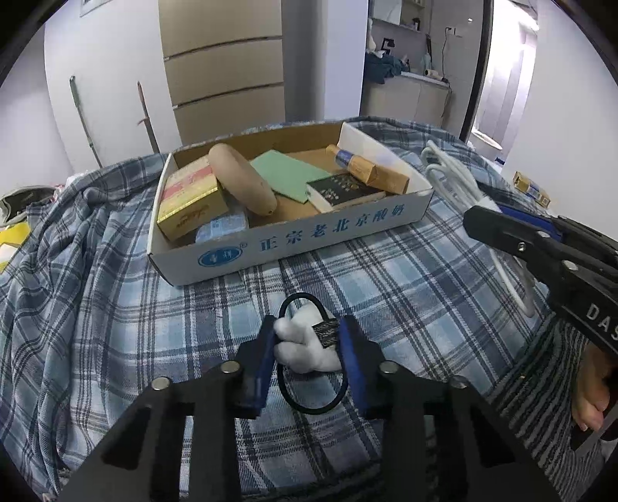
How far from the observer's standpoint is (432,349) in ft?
0.45

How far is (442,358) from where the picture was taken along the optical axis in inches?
5.17

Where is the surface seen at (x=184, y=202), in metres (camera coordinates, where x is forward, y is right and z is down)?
(0.155, -0.093, -0.043)

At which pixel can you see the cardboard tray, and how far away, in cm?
(293, 239), 16.8 cm

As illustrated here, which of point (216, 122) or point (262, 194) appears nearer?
point (262, 194)

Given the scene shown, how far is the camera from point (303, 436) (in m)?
0.10

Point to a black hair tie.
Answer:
[309,359]

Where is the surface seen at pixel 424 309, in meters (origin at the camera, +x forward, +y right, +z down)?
(0.156, 0.084, 0.036)

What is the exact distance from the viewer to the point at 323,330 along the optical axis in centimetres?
12.3

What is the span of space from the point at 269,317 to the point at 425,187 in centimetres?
18.1

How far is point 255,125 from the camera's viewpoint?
3.251ft

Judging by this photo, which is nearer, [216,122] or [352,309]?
[352,309]

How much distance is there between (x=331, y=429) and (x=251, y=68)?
1.18 metres

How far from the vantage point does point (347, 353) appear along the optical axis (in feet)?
0.30

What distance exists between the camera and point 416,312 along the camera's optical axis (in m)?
0.15

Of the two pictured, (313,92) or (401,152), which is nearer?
(401,152)

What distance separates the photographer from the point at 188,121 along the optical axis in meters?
0.83

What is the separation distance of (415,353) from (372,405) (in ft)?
0.30

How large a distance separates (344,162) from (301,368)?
0.19 meters
